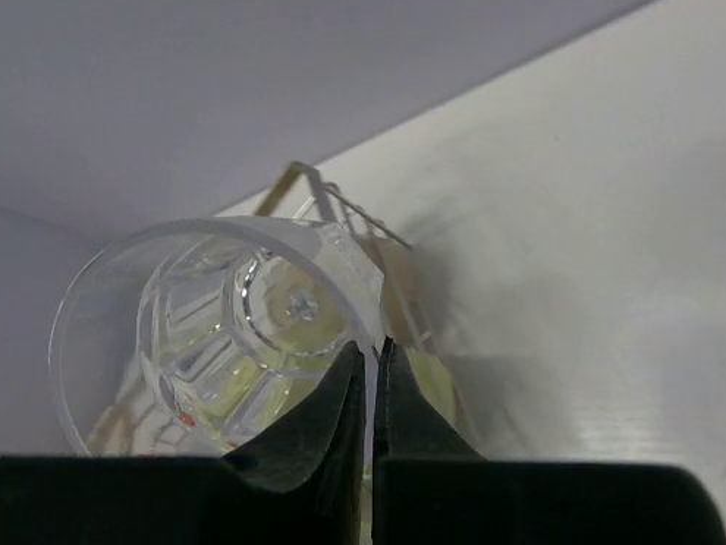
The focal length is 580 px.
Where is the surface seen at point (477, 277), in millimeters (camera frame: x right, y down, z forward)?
(79, 4, 394)

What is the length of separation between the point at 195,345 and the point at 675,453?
230mm

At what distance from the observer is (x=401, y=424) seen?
90 millimetres

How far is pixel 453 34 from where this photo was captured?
40.3 cm

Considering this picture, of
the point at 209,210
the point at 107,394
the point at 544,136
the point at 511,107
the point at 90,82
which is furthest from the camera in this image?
the point at 209,210

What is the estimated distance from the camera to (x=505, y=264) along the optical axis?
14.86 inches

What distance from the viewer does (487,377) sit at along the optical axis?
1.198 ft

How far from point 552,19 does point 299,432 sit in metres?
0.374

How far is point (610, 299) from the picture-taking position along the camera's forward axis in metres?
0.313

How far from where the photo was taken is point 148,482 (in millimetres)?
33

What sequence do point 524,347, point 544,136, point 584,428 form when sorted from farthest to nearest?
point 544,136 > point 524,347 > point 584,428

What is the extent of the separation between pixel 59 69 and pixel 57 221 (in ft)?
1.504

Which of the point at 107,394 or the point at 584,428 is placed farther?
the point at 584,428

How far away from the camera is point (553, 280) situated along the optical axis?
34.5 centimetres

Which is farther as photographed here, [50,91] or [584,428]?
[50,91]

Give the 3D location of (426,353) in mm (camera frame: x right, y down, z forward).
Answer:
(43, 56, 390)

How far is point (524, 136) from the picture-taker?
39.3cm

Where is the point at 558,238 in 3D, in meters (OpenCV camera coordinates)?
(0.121, -0.021, 0.351)

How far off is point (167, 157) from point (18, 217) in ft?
1.349

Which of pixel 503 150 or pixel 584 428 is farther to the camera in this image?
pixel 503 150

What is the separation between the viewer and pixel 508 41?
0.403 metres

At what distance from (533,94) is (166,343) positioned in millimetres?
321

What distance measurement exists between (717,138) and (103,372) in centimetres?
30.3
